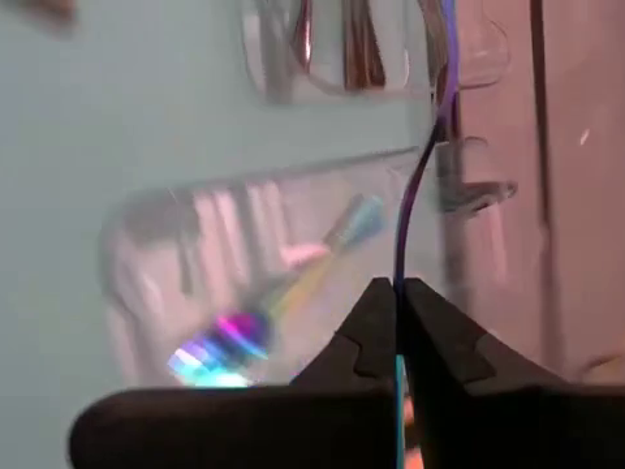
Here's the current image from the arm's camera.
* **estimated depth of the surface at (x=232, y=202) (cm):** 32.0
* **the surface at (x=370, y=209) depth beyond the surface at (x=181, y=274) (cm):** 5.8
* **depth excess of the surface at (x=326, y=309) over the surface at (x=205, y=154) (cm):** 4.8
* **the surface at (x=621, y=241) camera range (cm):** 193.0
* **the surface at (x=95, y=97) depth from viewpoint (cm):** 28.0
